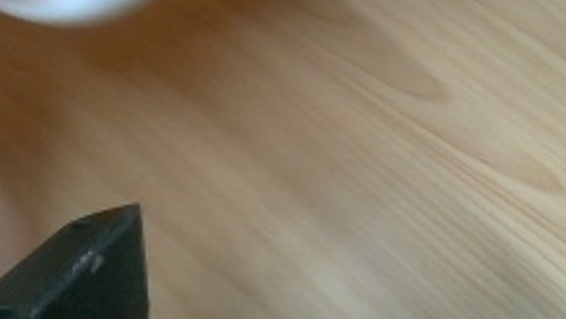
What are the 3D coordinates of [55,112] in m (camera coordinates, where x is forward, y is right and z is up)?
(0.180, -0.070, 0.014)

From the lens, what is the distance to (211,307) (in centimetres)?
14.9

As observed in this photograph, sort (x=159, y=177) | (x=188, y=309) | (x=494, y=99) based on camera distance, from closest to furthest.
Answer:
(x=188, y=309) → (x=159, y=177) → (x=494, y=99)

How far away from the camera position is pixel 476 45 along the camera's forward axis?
0.688 feet

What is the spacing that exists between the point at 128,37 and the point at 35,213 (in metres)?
0.071

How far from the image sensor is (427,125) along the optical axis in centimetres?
18.7

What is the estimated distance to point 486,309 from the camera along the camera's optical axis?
152 millimetres

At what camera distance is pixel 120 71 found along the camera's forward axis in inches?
7.52

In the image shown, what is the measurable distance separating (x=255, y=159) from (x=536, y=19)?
5.06 inches

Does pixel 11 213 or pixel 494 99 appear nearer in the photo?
pixel 11 213

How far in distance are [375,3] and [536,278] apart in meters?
0.117

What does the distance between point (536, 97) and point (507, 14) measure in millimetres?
41

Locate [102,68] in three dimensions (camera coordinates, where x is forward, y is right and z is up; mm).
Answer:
(191, -58, 29)

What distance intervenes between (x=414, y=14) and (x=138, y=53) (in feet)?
0.334

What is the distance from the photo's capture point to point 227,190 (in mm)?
169

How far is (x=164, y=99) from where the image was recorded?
7.31 inches

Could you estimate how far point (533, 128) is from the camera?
0.623 feet

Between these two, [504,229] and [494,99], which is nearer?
[504,229]

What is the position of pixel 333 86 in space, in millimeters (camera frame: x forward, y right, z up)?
(194, 18, 24)

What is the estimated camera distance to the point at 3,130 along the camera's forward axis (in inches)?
6.90

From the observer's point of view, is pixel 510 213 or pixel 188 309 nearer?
pixel 188 309

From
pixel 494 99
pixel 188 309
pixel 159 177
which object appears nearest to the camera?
pixel 188 309
